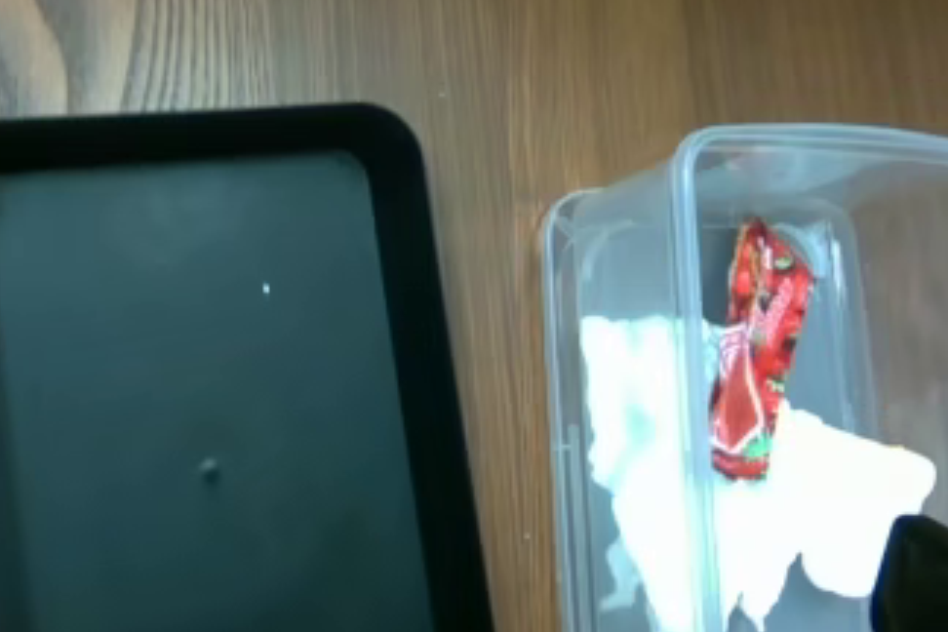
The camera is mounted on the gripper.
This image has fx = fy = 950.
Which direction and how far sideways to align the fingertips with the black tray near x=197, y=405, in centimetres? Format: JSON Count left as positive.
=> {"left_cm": 9}
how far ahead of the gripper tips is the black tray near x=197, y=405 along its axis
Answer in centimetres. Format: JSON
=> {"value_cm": 23}
